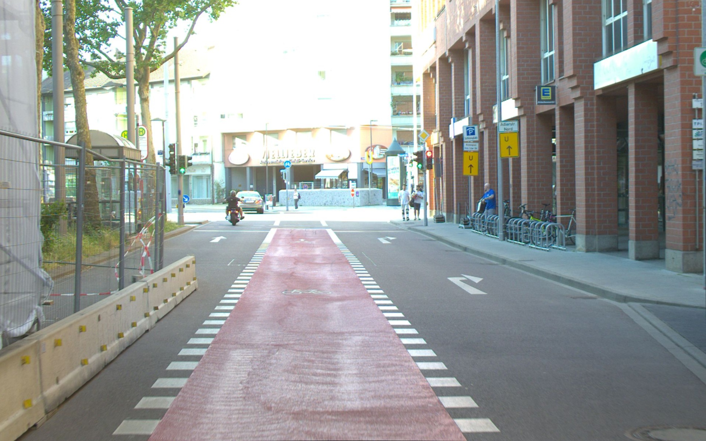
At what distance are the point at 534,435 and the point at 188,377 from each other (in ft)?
11.9

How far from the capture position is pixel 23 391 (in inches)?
303

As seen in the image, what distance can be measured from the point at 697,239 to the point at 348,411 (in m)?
14.4

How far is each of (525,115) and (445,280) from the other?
19138 millimetres

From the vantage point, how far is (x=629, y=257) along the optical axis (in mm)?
26413

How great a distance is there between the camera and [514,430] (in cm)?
835

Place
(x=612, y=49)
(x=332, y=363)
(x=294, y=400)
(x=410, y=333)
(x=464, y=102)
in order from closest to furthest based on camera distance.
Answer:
(x=294, y=400)
(x=332, y=363)
(x=410, y=333)
(x=612, y=49)
(x=464, y=102)

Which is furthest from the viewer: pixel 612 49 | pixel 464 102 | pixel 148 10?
pixel 464 102

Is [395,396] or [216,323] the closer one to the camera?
[395,396]

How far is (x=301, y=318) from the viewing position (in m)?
15.8

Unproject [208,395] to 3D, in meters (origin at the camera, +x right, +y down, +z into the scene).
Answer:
(-1.11, 1.39, 9.77)

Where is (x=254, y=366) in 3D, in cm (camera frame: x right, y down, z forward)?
(-86, 135, 1135)

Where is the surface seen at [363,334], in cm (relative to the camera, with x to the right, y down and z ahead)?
(14, 131, 1398)

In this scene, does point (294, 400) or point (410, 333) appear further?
point (410, 333)

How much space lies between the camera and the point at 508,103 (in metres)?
37.0

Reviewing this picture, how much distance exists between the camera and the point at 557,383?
10.4 meters

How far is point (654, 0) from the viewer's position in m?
25.9

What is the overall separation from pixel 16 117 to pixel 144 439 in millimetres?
4809

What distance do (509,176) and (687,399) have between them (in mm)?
35009

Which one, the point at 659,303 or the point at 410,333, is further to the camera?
the point at 659,303

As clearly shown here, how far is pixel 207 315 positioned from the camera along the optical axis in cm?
1607

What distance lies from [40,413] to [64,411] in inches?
27.3

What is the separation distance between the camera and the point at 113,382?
34.4ft
